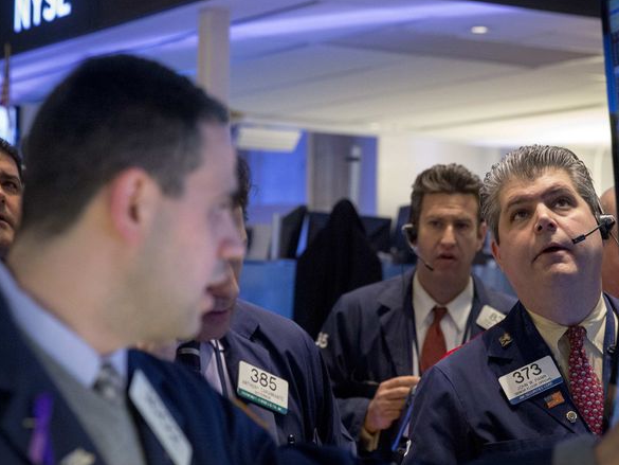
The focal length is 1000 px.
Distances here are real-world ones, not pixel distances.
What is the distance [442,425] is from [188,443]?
0.81m

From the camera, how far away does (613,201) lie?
3.19m

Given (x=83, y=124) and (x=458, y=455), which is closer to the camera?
(x=83, y=124)

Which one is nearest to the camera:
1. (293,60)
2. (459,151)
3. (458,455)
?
(458,455)

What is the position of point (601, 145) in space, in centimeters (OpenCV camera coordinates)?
(387, -115, 1320)

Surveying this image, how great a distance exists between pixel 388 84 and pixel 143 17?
3861 millimetres

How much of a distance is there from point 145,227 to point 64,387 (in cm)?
24

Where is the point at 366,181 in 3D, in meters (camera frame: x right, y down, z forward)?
(0.74, -0.66, 12.97)

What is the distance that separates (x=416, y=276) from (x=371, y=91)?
18.1 ft

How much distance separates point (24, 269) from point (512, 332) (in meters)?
1.29

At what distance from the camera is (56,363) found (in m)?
1.31

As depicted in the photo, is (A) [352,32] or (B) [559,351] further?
(A) [352,32]

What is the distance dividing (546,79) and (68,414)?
775cm

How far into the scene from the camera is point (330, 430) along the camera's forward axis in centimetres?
263

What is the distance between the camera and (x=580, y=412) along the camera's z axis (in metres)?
2.14

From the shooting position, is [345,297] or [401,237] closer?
[345,297]

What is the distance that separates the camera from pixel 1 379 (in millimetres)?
1235

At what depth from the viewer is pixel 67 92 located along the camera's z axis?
4.44 ft

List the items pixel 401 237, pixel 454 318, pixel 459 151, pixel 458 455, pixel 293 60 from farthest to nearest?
pixel 459 151 > pixel 293 60 > pixel 401 237 > pixel 454 318 > pixel 458 455

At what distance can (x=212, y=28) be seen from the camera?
5.42 m

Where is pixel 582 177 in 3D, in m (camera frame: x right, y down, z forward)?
(0.64, -0.13, 2.35)

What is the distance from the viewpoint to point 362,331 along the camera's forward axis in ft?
12.9

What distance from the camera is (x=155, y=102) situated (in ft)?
4.44
